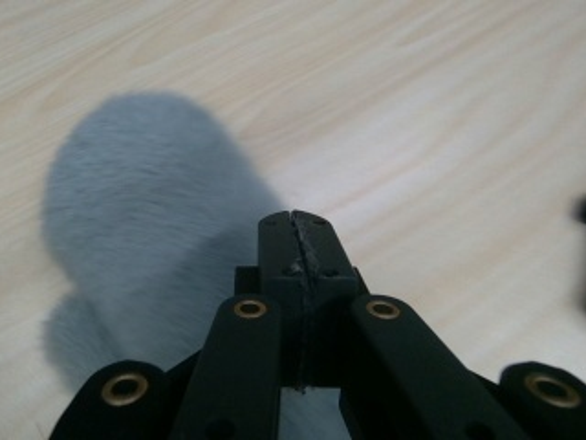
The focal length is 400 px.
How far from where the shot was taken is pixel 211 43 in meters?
0.199

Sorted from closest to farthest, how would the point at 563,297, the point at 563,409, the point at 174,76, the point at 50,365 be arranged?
the point at 563,409 → the point at 50,365 → the point at 563,297 → the point at 174,76

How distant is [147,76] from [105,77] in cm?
2.1

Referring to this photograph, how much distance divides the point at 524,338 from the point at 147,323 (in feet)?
0.464

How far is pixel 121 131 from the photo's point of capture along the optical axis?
17.6cm

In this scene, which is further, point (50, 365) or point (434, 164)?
point (434, 164)

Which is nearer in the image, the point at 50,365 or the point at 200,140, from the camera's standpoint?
the point at 50,365

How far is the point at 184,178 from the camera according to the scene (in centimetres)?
16.9

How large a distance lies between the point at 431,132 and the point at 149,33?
14.8 centimetres

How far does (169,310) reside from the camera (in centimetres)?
14.8

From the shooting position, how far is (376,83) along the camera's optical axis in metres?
0.196

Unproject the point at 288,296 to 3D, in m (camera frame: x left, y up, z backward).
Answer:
(0.001, -0.015, -0.081)

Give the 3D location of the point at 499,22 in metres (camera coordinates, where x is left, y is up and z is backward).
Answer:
(-0.107, 0.103, -0.216)

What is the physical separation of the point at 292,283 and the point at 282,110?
0.123 meters

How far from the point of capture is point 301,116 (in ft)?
0.610

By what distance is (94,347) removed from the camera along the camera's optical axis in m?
0.141

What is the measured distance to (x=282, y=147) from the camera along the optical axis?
179 millimetres

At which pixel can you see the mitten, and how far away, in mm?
(141, 193), 166 mm
